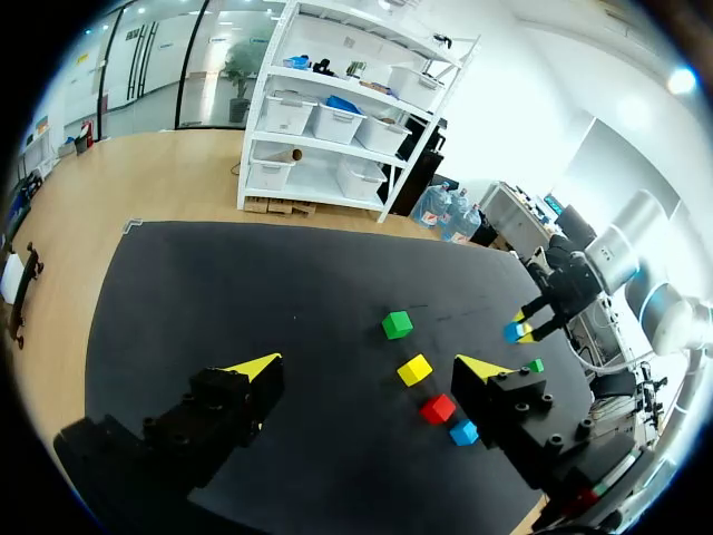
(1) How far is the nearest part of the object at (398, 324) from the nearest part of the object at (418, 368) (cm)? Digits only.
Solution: 3.9
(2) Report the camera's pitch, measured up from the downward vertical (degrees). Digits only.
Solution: 48
